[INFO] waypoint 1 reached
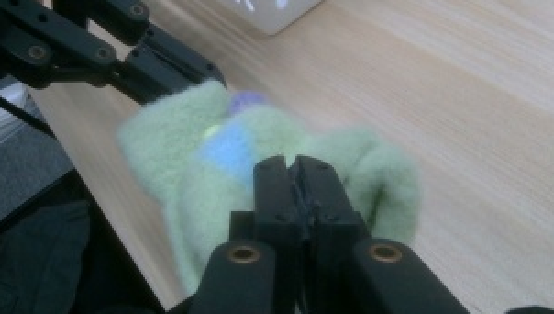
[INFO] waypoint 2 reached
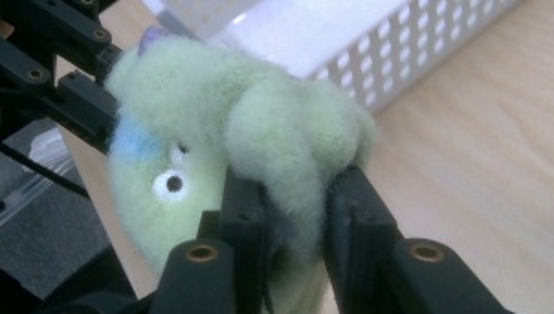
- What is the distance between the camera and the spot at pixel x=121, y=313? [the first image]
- 0.056 m
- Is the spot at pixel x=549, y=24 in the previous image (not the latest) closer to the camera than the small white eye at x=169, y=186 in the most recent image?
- no
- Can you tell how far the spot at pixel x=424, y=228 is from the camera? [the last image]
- 0.229 m
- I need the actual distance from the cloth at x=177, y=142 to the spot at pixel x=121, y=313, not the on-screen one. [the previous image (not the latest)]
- 0.086 m
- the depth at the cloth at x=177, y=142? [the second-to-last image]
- 0.136 m
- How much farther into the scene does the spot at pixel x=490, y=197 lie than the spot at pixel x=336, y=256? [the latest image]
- 0.148 m
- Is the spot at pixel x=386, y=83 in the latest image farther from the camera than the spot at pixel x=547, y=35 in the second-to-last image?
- yes
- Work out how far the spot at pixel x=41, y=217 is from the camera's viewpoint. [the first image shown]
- 0.326 m
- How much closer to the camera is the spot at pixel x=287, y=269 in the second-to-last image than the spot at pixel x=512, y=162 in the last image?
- 0.158 m
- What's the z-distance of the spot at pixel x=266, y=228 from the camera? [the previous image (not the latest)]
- 0.075 m
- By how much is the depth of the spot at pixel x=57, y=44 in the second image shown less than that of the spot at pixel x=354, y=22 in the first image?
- 0.072 m
